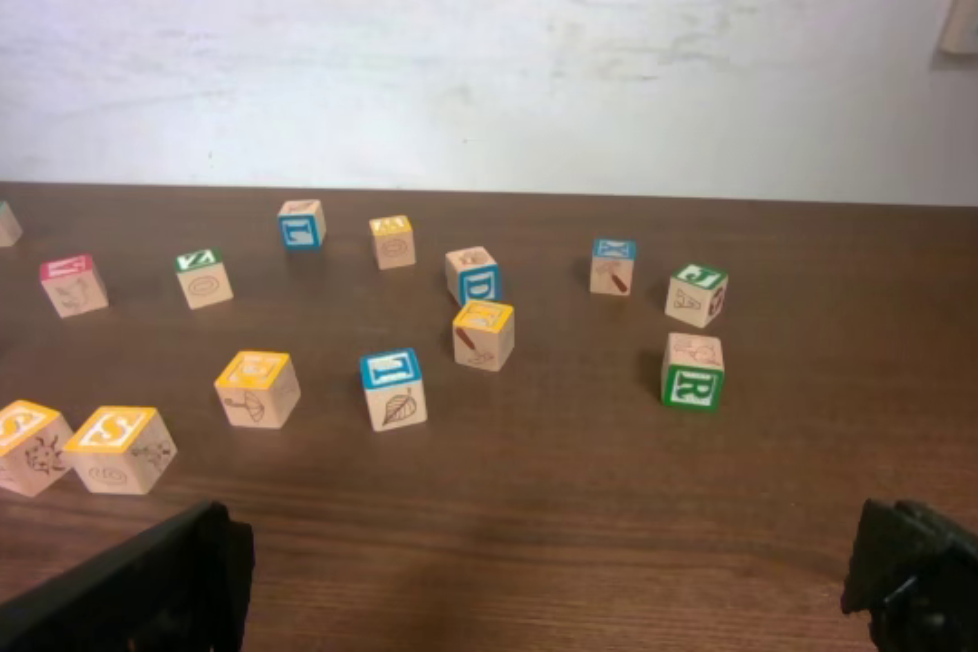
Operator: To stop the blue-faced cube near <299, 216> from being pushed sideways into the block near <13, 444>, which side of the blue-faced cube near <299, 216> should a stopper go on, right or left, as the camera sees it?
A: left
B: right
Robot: A
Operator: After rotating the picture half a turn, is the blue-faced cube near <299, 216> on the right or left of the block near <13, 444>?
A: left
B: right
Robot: A
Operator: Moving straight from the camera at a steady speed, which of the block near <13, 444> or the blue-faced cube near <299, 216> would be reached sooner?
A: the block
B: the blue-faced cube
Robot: A
